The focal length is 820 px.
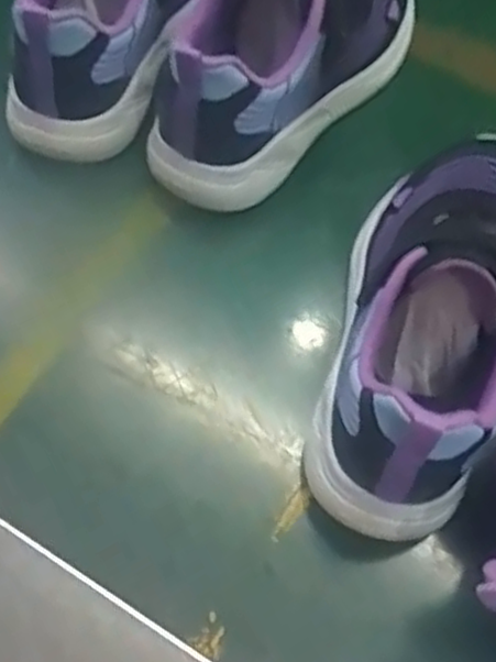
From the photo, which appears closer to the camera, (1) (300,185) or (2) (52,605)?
(2) (52,605)

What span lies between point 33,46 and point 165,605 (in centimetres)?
27.5

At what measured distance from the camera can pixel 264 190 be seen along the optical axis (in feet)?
1.49

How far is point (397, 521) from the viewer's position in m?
0.34

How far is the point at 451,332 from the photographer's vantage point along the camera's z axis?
1.157ft

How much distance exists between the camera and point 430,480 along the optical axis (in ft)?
1.09

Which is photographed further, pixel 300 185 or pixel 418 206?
pixel 300 185

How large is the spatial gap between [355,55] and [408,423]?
244mm

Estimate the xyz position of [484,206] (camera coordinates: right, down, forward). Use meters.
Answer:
(0.108, -0.057, 0.387)

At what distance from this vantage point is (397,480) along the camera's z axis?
0.33 m

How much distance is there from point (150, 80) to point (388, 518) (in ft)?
0.89

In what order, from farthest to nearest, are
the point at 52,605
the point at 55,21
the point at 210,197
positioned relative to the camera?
the point at 210,197 > the point at 55,21 > the point at 52,605

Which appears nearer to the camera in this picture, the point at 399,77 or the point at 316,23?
the point at 316,23

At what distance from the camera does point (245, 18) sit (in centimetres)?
43.8

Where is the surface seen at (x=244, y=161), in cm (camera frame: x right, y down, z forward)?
(-0.2, -8.6, 42.9)

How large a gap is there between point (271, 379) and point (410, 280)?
181mm

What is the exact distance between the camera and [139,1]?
427 mm

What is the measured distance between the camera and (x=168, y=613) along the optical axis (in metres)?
0.36

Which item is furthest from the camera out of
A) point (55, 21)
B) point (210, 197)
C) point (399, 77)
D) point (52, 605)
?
point (399, 77)

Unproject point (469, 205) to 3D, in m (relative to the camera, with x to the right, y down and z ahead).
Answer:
(0.102, -0.058, 0.390)

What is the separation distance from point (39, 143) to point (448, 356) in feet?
0.81

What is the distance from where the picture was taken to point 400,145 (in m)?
0.50

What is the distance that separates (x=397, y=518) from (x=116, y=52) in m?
0.27
